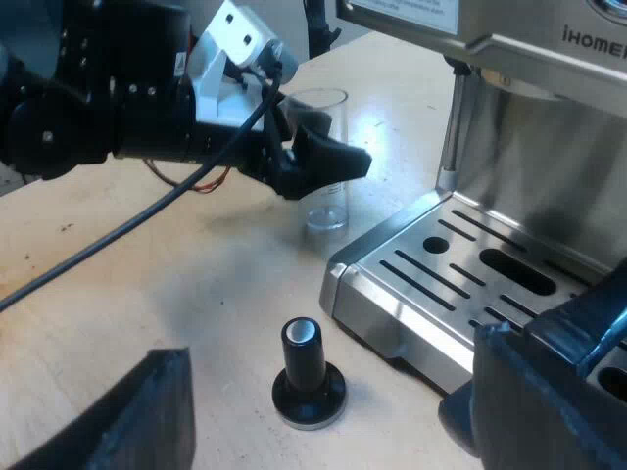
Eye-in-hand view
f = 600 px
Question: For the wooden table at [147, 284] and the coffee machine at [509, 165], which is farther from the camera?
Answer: The wooden table is further.

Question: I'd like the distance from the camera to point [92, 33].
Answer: Its depth is about 13.1 inches.

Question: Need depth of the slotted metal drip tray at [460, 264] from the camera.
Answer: Its depth is about 16.3 inches.

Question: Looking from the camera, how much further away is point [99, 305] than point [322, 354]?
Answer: Roughly 4.5 inches farther from the camera.

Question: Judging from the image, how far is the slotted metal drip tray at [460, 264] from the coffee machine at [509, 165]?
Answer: Around 3.0 inches, point to point.

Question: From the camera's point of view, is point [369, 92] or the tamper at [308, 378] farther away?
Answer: point [369, 92]

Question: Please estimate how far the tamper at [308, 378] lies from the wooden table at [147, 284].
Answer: About 7.7 inches.

